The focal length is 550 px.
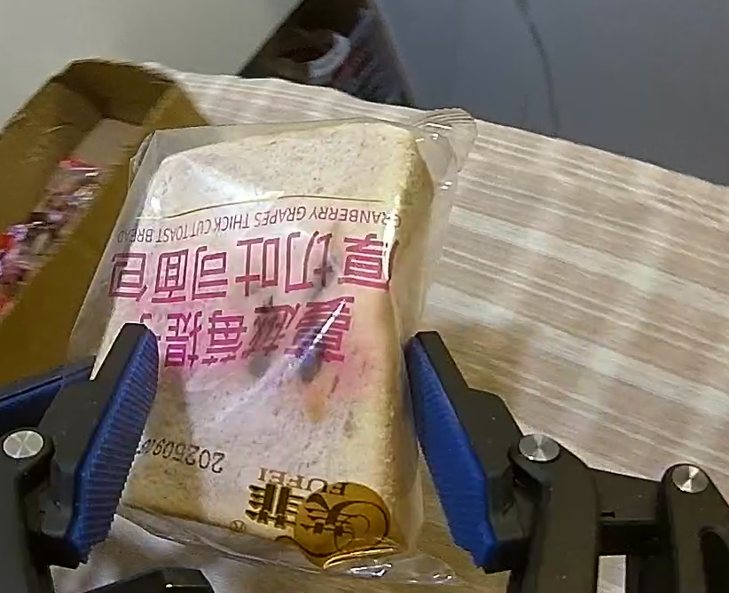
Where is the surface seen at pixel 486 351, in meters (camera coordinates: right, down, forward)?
(0.048, 0.023, 0.214)

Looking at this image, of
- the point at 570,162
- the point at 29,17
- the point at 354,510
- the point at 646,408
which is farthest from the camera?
the point at 29,17

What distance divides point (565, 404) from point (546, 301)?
0.142 feet

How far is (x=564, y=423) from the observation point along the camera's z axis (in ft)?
0.627

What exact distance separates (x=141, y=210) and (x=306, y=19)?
2.264 ft

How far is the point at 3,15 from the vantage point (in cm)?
34.2

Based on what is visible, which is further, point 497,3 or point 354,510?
point 497,3

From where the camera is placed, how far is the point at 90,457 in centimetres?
7.2

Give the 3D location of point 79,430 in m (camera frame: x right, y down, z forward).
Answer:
(-0.044, 0.023, 0.077)

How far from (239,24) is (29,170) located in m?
0.314

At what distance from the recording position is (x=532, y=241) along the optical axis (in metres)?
0.228

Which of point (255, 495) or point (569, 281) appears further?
point (569, 281)

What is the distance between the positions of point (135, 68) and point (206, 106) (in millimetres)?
63

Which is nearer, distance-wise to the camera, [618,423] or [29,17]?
[618,423]

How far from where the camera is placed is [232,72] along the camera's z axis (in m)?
0.573

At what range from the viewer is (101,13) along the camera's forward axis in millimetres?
416

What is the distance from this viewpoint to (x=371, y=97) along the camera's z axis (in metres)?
0.829

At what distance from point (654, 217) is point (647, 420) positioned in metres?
0.086

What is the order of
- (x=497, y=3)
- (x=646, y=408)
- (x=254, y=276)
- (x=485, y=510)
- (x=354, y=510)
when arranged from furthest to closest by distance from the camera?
(x=497, y=3)
(x=646, y=408)
(x=254, y=276)
(x=354, y=510)
(x=485, y=510)

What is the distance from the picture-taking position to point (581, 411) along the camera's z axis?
0.625ft

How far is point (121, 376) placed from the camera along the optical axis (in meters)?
0.092

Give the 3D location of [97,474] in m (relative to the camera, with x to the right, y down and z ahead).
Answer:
(-0.039, 0.029, 0.073)

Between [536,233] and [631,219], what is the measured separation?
0.043 metres
